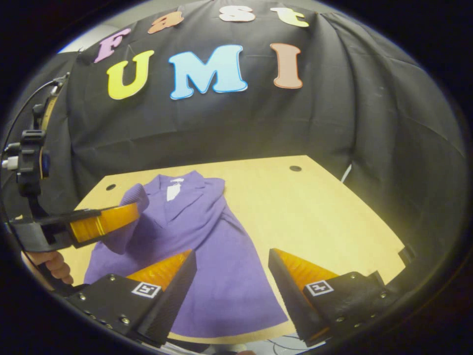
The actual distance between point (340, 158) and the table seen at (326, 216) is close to 56 cm.
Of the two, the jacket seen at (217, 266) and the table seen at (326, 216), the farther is the table.
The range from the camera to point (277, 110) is 65 cm.
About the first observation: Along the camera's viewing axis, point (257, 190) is 51 cm out.
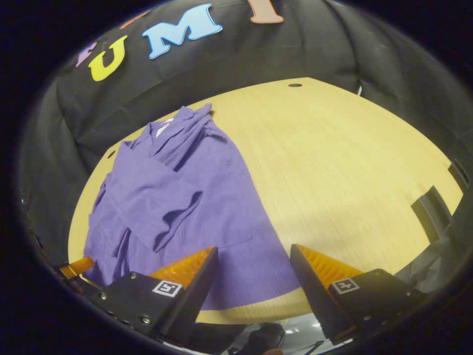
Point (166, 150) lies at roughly 31 cm from the camera.
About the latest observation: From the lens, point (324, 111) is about 29 cm away.
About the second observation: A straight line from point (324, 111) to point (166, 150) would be 36 cm long.
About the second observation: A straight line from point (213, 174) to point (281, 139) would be 14 cm long.
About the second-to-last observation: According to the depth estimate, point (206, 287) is 22 cm from the camera.
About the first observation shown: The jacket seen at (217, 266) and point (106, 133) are 89 cm apart.
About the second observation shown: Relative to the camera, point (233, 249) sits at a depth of 15 cm.
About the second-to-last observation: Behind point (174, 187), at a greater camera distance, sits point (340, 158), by 22 cm.
